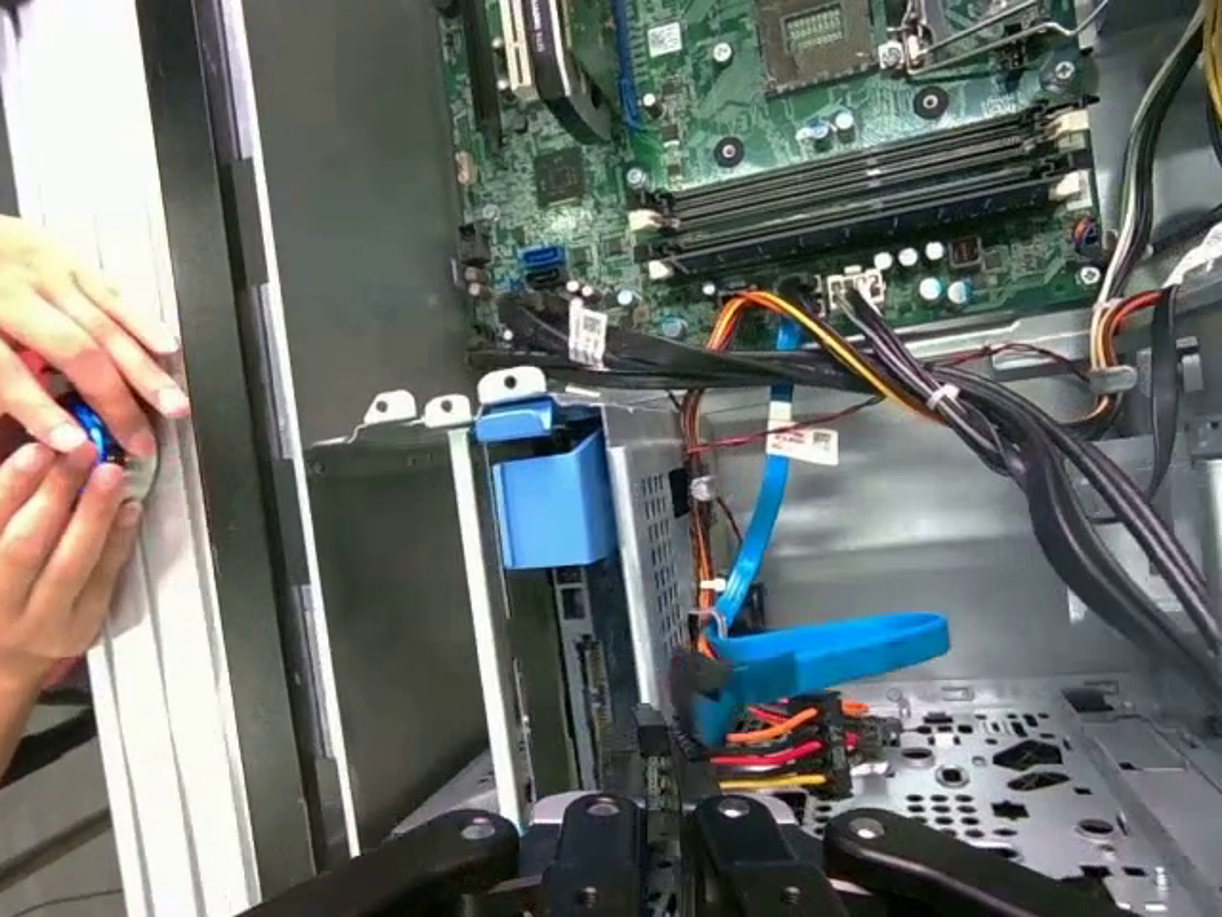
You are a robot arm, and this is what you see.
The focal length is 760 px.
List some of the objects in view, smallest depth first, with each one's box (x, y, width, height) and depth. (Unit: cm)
black cable bundle: [844, 290, 378, 419]; 22.1 cm
blue flat cable: [716, 321, 86, 308]; 25.3 cm
black cable bundle: [1100, 13, 103, 289]; 25.5 cm
black cable bundle: [468, 292, 405, 102]; 26.1 cm
green motherboard: [441, 0, 659, 340]; 28.8 cm

